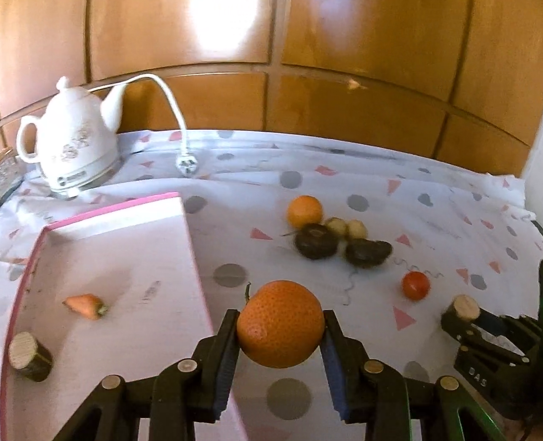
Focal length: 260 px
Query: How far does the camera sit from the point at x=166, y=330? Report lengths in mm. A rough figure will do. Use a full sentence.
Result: The distance between the lens and the point at x=166, y=330 is 173 millimetres.
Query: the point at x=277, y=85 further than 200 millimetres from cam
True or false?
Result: True
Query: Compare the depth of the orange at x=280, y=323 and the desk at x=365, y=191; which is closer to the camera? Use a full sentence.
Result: Checking the orange at x=280, y=323 against the desk at x=365, y=191, the one with less depth is the orange.
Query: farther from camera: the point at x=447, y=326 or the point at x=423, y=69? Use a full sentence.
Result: Comparing the point at x=423, y=69 and the point at x=447, y=326, the more distant object is the point at x=423, y=69.
